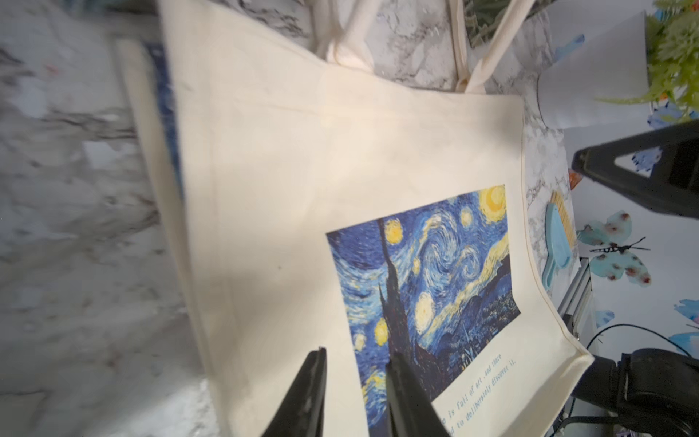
**Question:** Next: the surface at column 111, row 333 or the surface at column 390, row 84, which is closer to the camera?
(a) the surface at column 111, row 333
(b) the surface at column 390, row 84
**Answer:** a

**Question:** Which is more close to camera, the surface at column 450, row 227 or the surface at column 534, row 31?
(a) the surface at column 450, row 227
(b) the surface at column 534, row 31
**Answer:** a

**Question:** So how far is the surface at column 91, row 174 from the surface at column 390, row 84?
(a) 8.7 cm
(b) 16.3 cm
**Answer:** b

**Question:** Depth-wise, the surface at column 520, row 230 or the surface at column 91, row 174: which comes first?
(a) the surface at column 91, row 174
(b) the surface at column 520, row 230
**Answer:** a

**Question:** Distance of the surface at column 74, row 288 from the lens?
(a) 16.7 cm
(b) 8.9 cm
**Answer:** b

**Question:** How far apart, point to point, are the surface at column 450, row 227 and the surface at column 74, row 288?
(a) 22.2 cm
(b) 15.2 cm
(c) 10.4 cm
**Answer:** a

**Question:** How far from the surface at column 534, row 31 is the surface at column 520, row 230?
(a) 71.2 cm
(b) 33.3 cm
(c) 7.3 cm
(d) 15.6 cm
**Answer:** b

